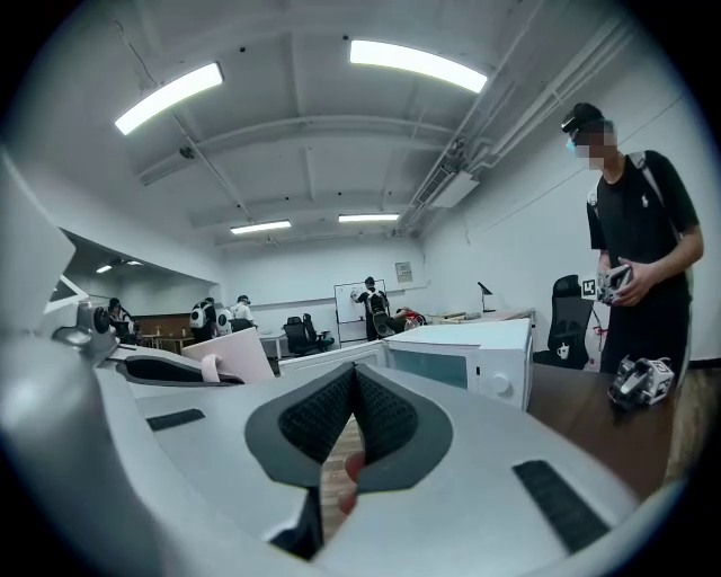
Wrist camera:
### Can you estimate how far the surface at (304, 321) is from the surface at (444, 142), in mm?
4621 millimetres

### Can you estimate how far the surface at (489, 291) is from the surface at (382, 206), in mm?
2730 millimetres

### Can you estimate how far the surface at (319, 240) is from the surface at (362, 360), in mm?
4364 millimetres

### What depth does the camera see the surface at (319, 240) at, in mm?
4528 millimetres

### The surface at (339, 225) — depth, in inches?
168.7 inches

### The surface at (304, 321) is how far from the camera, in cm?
402.5 centimetres

